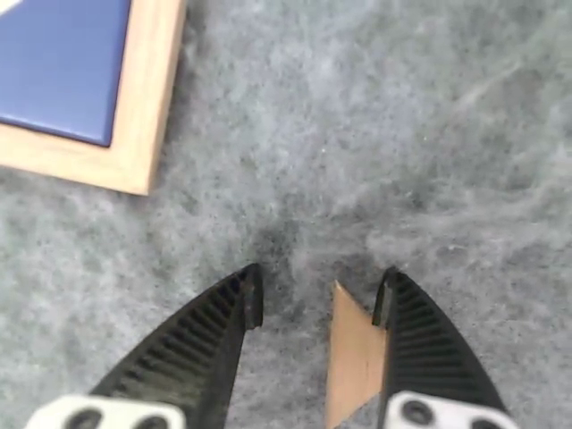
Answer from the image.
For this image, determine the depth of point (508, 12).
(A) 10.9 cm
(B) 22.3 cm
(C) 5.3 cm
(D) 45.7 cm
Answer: (A)
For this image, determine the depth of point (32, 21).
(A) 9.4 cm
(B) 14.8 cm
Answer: (A)
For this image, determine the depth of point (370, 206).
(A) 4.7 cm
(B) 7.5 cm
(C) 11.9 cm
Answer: (C)
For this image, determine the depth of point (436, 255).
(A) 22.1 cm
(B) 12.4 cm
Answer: (B)
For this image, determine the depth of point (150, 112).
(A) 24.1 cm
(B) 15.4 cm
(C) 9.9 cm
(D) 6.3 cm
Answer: (C)
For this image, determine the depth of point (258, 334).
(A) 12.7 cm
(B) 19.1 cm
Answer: (A)
